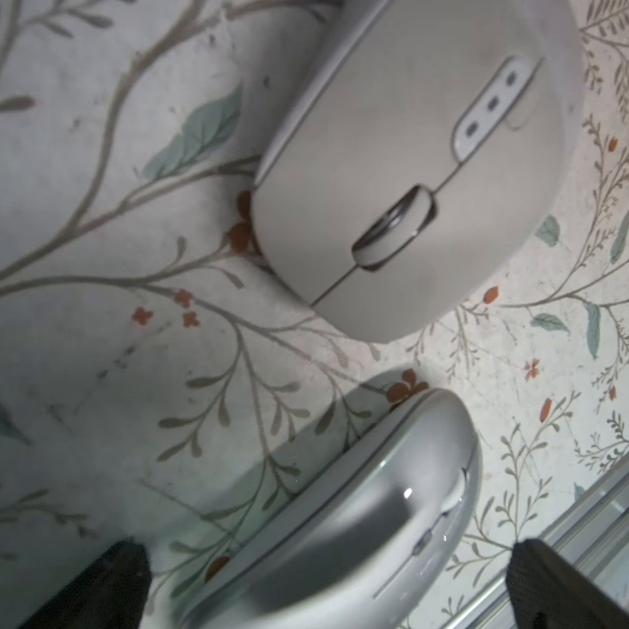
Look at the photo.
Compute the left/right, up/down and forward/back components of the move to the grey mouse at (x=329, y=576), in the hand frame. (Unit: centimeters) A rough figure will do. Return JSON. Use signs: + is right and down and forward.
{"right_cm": 0, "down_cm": 1, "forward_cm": 0}
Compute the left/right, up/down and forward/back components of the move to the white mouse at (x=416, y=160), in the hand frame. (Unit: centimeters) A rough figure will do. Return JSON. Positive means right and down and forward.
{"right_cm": 2, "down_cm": -8, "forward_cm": 2}
